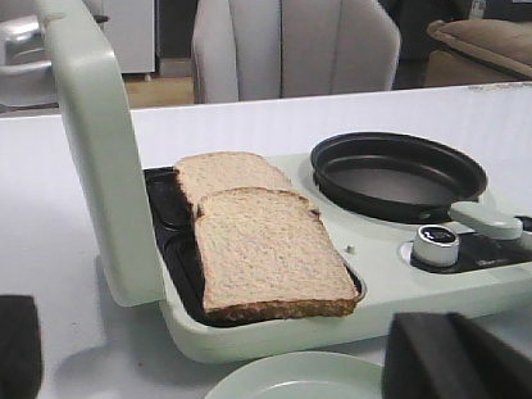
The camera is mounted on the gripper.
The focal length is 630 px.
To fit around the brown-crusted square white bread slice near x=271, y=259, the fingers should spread 102 mm.
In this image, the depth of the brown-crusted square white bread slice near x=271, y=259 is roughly 461 mm.
